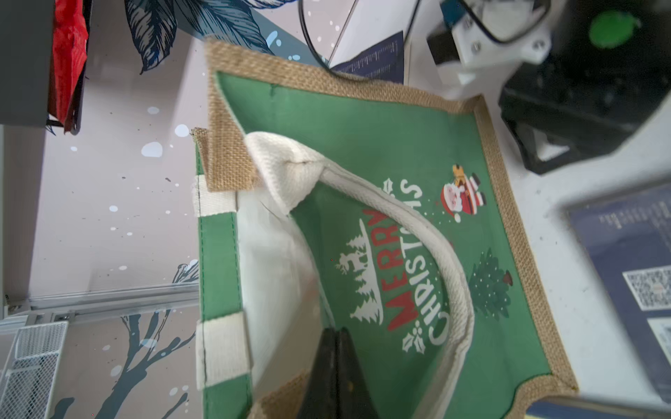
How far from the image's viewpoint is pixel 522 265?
0.21 m

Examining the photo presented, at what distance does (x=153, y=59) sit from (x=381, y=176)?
429 mm

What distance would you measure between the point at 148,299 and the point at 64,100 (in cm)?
48.4

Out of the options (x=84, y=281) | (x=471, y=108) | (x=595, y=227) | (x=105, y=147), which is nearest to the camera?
(x=595, y=227)

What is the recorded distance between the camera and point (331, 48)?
19.69 inches

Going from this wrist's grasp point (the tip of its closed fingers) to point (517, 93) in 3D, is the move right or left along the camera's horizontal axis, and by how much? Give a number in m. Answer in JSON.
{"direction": "right", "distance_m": 0.110}

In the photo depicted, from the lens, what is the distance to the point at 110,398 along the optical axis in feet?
1.40

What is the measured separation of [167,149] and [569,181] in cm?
58.4

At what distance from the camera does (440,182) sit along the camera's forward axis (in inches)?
7.85

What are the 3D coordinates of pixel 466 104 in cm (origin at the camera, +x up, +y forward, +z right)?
(9.6, 24.2, 13.6)

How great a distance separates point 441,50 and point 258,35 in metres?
0.37

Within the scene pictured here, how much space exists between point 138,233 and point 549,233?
675mm

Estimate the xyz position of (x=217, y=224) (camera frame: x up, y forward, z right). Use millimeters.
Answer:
(-12, 147, -73)

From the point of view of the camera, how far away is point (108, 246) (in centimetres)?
48.1

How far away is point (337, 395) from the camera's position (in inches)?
2.58

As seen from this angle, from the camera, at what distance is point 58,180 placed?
1.273ft

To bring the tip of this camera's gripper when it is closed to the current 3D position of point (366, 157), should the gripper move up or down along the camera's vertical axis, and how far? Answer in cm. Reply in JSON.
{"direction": "up", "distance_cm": 8.1}

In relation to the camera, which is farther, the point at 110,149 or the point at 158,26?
the point at 110,149

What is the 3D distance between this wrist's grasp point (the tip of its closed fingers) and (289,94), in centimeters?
12.1

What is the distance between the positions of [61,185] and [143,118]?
0.17 metres

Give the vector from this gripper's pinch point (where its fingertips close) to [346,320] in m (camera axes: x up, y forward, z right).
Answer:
(-0.009, 0.034, 0.007)

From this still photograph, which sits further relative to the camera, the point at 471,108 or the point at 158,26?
the point at 158,26

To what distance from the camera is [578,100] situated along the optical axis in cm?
12.8

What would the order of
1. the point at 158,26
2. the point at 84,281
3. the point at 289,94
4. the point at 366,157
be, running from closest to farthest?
the point at 289,94
the point at 366,157
the point at 158,26
the point at 84,281

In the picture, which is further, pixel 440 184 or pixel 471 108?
pixel 471 108

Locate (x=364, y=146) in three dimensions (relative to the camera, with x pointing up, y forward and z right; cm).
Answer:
(3.9, 16.6, 2.1)

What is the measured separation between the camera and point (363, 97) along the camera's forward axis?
17.3 cm
